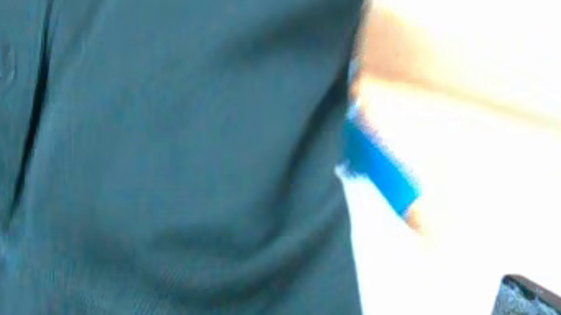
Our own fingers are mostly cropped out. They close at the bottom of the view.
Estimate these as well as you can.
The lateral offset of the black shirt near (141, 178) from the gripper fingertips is 2.3 centimetres to the left.
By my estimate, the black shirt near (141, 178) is 13.3 centimetres from the camera.
